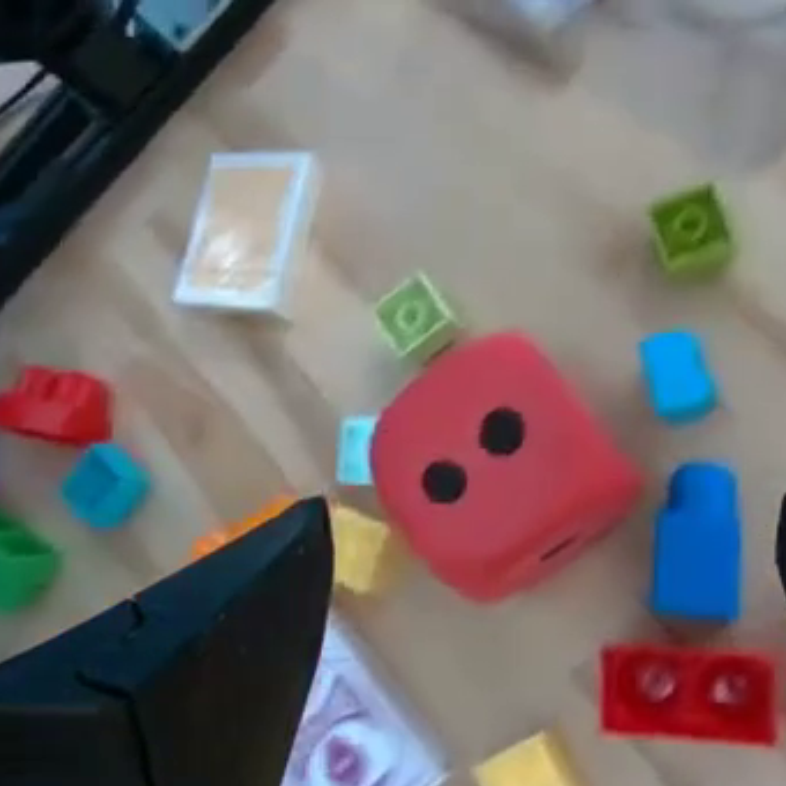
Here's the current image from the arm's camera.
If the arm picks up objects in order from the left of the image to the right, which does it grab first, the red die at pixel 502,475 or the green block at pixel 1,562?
the green block
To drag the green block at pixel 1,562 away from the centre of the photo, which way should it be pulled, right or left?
left
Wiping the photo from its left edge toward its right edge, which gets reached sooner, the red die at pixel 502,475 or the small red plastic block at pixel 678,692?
the red die
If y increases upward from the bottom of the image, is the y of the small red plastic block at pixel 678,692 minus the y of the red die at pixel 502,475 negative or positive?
negative
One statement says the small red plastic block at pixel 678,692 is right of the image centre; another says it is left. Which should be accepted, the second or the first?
the first
